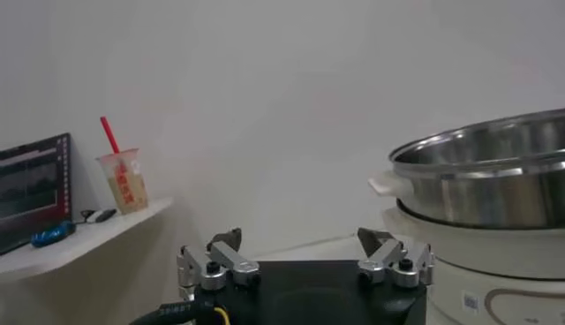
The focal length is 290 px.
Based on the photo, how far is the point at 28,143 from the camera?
2.809ft

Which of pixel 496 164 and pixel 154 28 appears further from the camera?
pixel 154 28

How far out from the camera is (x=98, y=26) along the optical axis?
76.4 cm

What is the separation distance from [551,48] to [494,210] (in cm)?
55.2

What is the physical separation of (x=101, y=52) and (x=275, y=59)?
18.78 inches

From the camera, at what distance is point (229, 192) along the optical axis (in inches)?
30.81

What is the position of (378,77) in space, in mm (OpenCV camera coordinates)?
(222, -209, 675)

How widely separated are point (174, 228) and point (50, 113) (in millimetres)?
488

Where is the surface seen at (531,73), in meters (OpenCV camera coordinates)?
(0.539, -0.202, 0.624)

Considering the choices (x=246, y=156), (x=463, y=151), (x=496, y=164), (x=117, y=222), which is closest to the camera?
(x=496, y=164)

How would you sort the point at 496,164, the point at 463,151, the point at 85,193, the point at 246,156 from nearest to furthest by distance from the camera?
1. the point at 496,164
2. the point at 463,151
3. the point at 246,156
4. the point at 85,193

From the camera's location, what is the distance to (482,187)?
0.300 m

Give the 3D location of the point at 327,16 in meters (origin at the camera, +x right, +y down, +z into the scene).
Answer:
(0.105, -0.349, 0.671)

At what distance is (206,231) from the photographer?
2.672 feet

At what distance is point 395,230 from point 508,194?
0.535 feet

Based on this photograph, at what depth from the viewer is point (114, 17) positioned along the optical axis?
75.4 cm

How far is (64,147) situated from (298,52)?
70.2 centimetres

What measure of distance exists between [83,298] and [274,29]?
989 millimetres

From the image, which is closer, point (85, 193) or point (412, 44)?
point (412, 44)

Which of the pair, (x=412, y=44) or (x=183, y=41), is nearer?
(x=412, y=44)

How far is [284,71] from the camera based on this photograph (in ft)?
2.321

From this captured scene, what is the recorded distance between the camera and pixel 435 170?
33.4 cm

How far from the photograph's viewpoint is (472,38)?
630 millimetres
